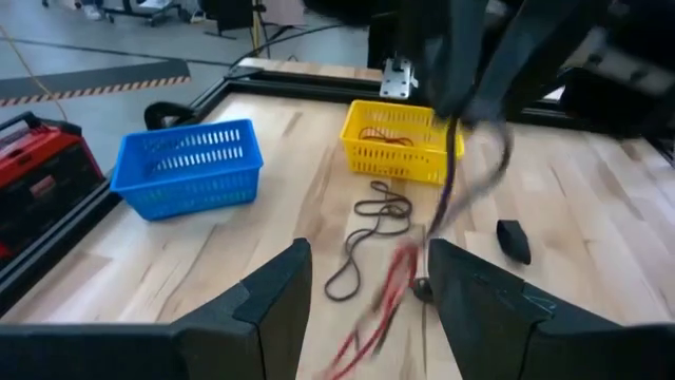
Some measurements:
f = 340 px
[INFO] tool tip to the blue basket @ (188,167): 404 mm.
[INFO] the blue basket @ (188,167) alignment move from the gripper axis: 213 mm left; 66 mm down.
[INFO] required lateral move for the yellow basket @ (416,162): Right.
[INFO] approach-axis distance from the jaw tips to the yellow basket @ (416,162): 317 mm.
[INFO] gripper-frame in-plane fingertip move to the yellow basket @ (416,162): 82 mm right; 53 mm down.
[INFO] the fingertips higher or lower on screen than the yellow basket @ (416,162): Lower.
